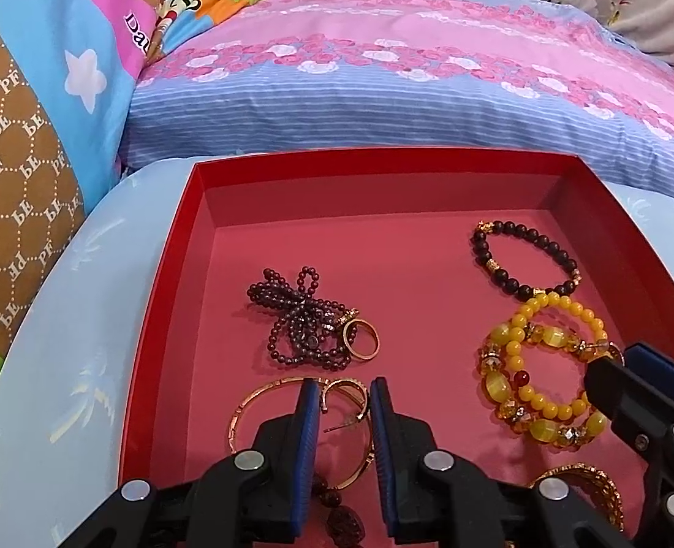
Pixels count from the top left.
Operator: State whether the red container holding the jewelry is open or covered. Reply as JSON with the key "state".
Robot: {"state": "open"}
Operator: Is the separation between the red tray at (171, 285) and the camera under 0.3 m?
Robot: Yes.
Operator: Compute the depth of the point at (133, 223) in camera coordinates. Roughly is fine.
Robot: 0.24 m.
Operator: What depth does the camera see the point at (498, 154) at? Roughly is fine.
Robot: 0.20 m.
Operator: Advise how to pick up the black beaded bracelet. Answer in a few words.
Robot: Grip the beads gently, lift slowly
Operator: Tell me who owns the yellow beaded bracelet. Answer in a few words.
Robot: Can't tell from the photo
